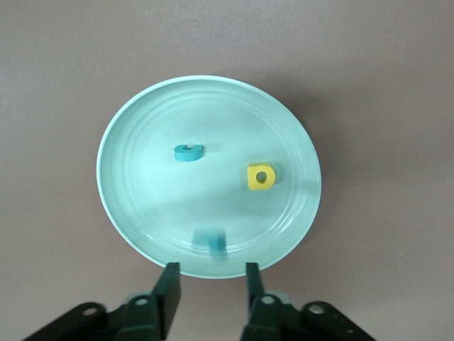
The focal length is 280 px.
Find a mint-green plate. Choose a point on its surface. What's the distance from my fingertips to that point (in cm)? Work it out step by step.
Where the fingertips would meet: pixel (211, 277), depth ≈ 16.4 cm
Mint-green plate: pixel (193, 213), depth ≈ 27.7 cm
Ahead = object depth − fingertip depth = 27.7 − 16.4 = 11.3 cm
Right of the fingertips ≈ -2.6 cm
Down from the fingertips ≈ -2.2 cm
Straight-line distance = √(ahead² + right² + down²) = √(11.3² + (-2.6)² + (-2.2)²) = 11.8 cm
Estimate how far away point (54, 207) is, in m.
0.293
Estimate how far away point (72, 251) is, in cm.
31.6
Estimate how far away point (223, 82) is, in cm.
21.1
